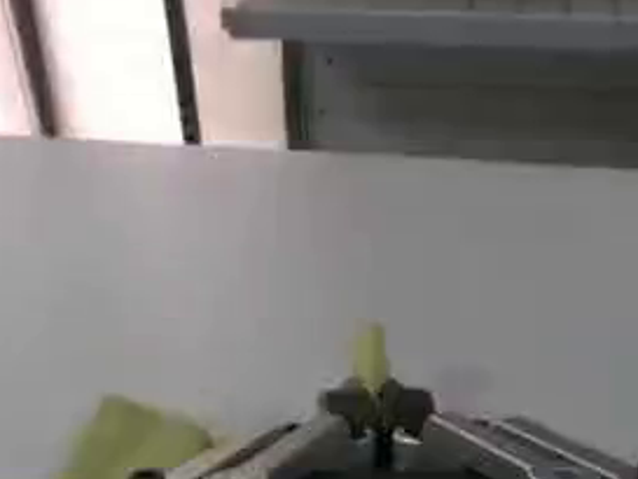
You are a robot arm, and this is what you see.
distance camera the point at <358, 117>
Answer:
Approximately 4.5 ft.
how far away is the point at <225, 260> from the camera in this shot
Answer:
Approximately 1.1 ft.
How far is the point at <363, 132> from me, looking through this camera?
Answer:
Approximately 4.5 ft.
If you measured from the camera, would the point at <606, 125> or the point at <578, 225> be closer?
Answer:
The point at <578, 225>.
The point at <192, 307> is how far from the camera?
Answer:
Approximately 1.0 ft.
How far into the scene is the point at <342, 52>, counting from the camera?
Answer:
Approximately 4.3 ft.
